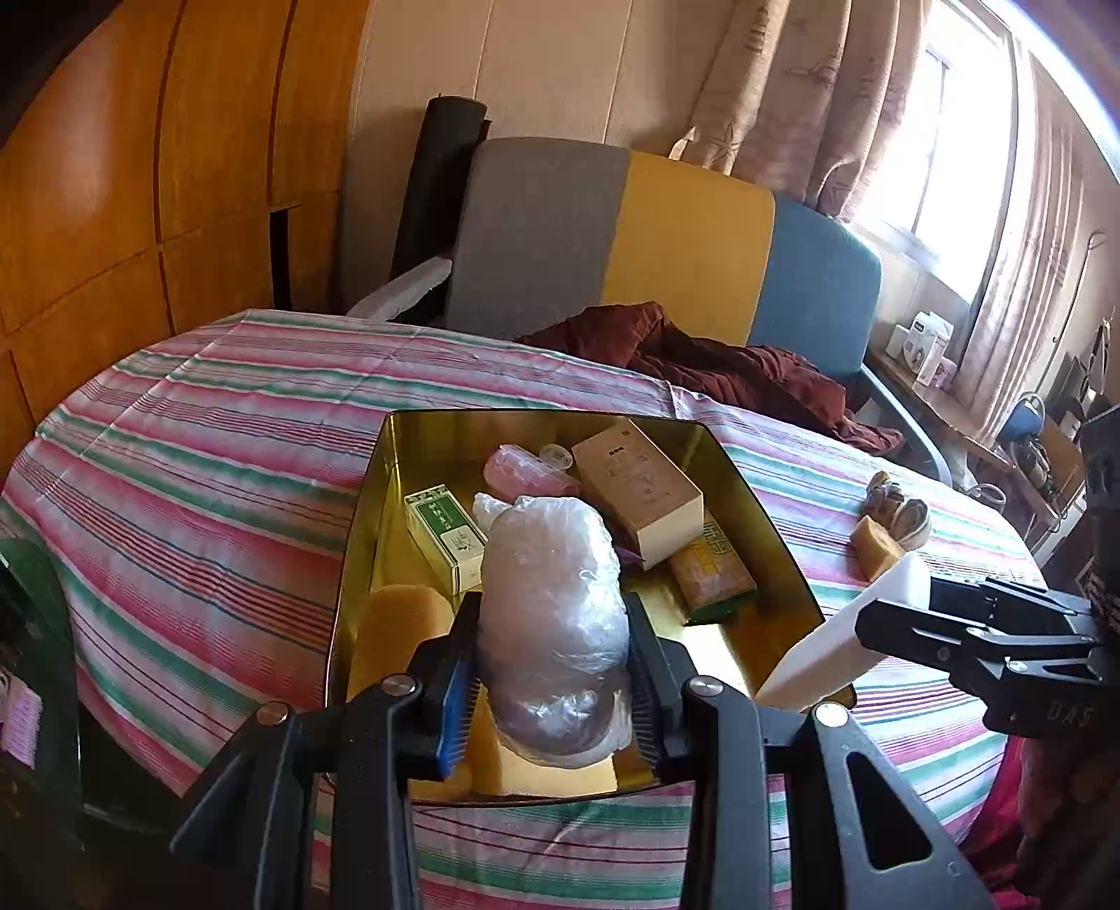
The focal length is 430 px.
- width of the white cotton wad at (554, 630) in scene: 36 millimetres
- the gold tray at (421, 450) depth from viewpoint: 347 millimetres
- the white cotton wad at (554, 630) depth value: 92 millimetres
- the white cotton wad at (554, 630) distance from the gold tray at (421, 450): 284 millimetres
